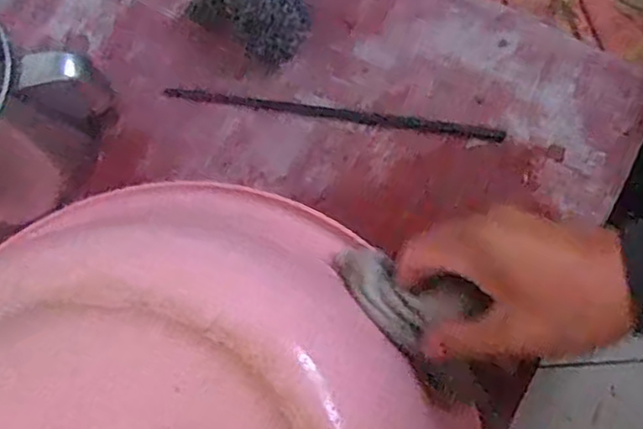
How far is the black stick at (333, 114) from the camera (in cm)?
45.5
